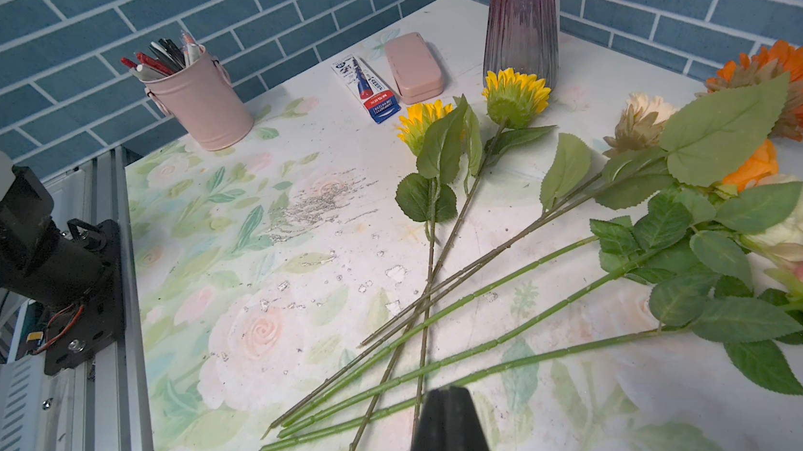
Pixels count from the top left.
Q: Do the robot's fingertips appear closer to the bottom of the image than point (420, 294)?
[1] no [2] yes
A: 2
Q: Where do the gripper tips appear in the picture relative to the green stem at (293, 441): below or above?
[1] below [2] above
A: 2
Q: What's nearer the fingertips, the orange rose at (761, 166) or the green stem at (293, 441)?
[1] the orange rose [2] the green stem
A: 2
